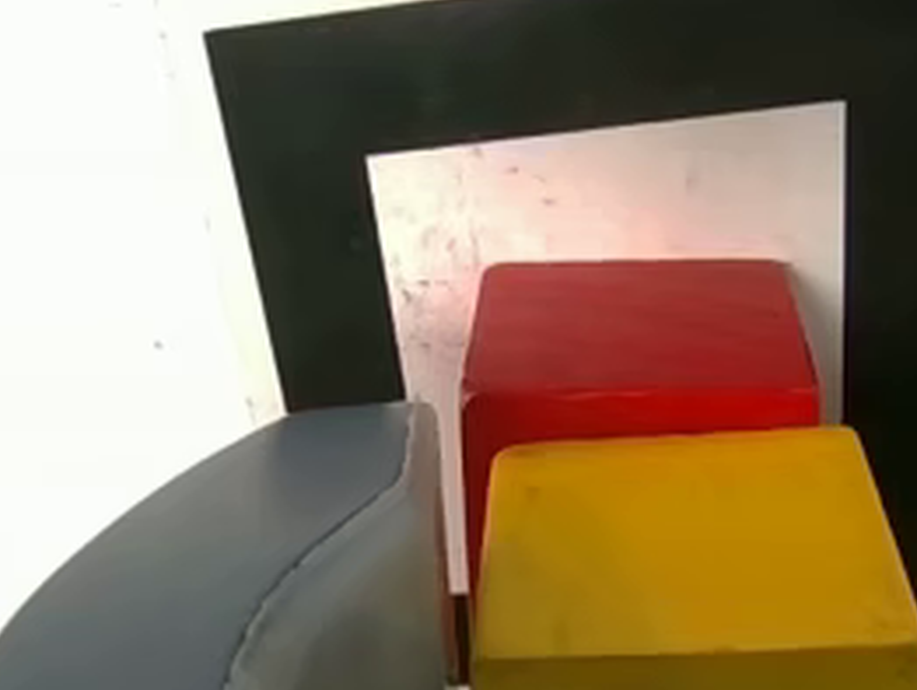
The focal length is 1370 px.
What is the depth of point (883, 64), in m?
0.168
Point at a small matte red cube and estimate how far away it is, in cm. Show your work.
Location: (586, 348)
Endpoints: (460, 423), (816, 405)
Span in the image = √((816 - 460)² + (423 - 405)²) = 356 px
Actual span ≈ 4.0 cm
Depth = focal length × actual span / span in the image = 1370 × 4.0 / 356 = 15.4 cm
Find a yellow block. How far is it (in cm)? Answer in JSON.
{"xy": [701, 667], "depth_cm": 11.9}
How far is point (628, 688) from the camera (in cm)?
12.1
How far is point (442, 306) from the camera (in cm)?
19.1
